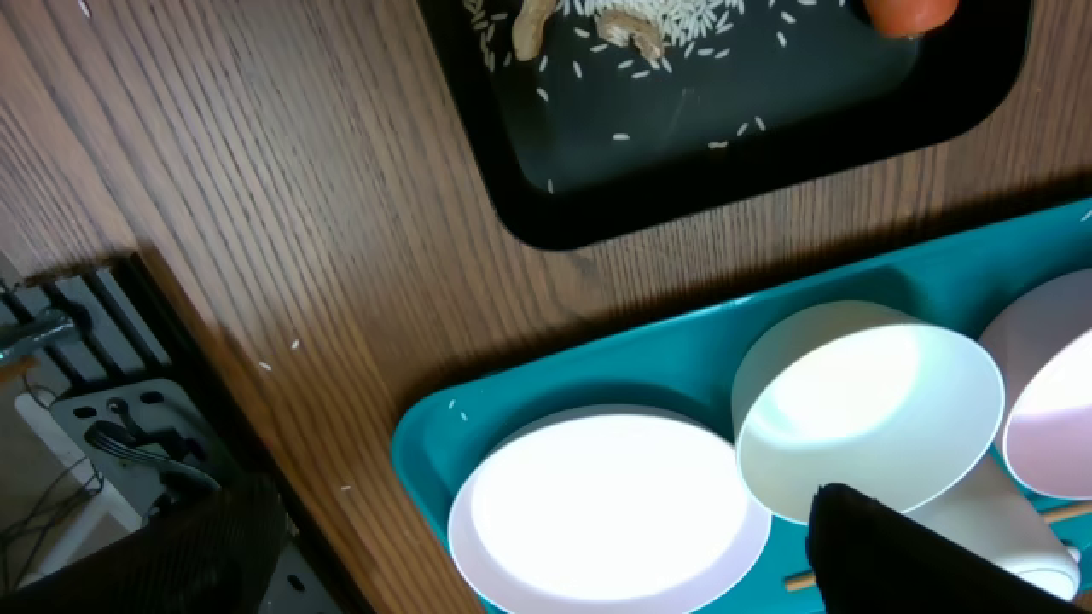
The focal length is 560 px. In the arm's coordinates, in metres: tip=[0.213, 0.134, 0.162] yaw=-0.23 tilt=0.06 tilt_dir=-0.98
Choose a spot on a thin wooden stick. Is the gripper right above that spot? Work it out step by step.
Thin wooden stick: at (1067, 512)
Where the gripper would land: (531, 221)
Gap right in the image ≈ 0.323 m
Gap up in the image ≈ -0.187 m
Image right, in the arm's axes = (cos(yaw), sin(yaw)) = (cos(-0.23), sin(-0.23)) = (0.974, -0.228)
Image up, in the arm's axes = (-sin(yaw), cos(yaw)) = (0.228, 0.974)
Move = gap right × image right + gap up × image up = 0.323 × (0.974, -0.228) + (-0.187) × (0.228, 0.974) = (0.272, -0.256) m
Goal = tip + move = (0.213, 0.134) + (0.272, -0.256) = (0.485, -0.122) m
Length of the move = √(0.272² + (-0.256)²) = 0.374 m
Lined up (within 0.02 m)? 0.374 ≥ 0.02, so no
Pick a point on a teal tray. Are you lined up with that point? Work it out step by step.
Teal tray: at (952, 278)
Where the gripper would land: (531, 221)
Gap right in the image ≈ 0.205 m
Gap up in the image ≈ -0.036 m
Image right, in the arm's axes = (cos(yaw), sin(yaw)) = (cos(-0.23), sin(-0.23)) = (0.974, -0.228)
Image up, in the arm's axes = (-sin(yaw), cos(yaw)) = (0.228, 0.974)
Move = gap right × image right + gap up × image up = 0.205 × (0.974, -0.228) + (-0.036) × (0.228, 0.974) = (0.191, -0.082) m
Goal = tip + move = (0.213, 0.134) + (0.191, -0.082) = (0.404, 0.052) m
Length of the move = √(0.191² + (-0.082)²) = 0.208 m
Lined up (within 0.02 m)? 0.208 ≥ 0.02, so no
